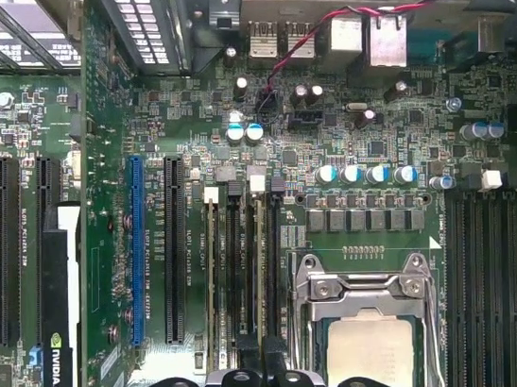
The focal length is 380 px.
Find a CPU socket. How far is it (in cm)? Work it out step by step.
Pixel: (364, 338)
Edges: (289, 330), (436, 329)
Size in pixels = √((436 − 289)² + (330 − 329)²) = 147 px
Actual size ≈ 7.5 cm
Distance = focal length × actual size / size in pixels = 380 × 7.5 / 147 = 19.4 cm
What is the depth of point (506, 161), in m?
0.20
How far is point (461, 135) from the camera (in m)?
0.20
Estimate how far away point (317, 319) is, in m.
0.18
